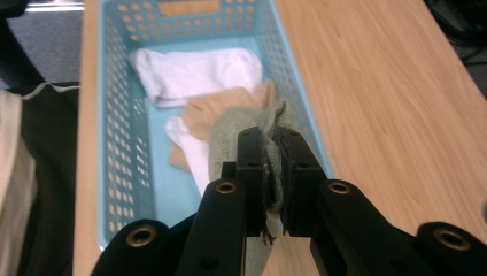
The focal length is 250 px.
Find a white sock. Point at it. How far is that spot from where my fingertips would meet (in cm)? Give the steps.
Where the fingertips would meet: at (262, 152), depth ≈ 11.2 cm
White sock: at (179, 75), depth ≈ 34.1 cm
Ahead = object depth − fingertip depth = 34.1 − 11.2 = 22.9 cm
Right of the fingertips ≈ -9.5 cm
Down from the fingertips ≈ -9.2 cm
Total distance = √(ahead² + right² + down²) = √(22.9² + (-9.5)² + (-9.2)²) = 26.4 cm
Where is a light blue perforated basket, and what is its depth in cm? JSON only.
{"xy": [147, 190], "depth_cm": 29.4}
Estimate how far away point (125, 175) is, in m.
0.266
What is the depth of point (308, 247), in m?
0.289
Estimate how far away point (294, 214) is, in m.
0.080
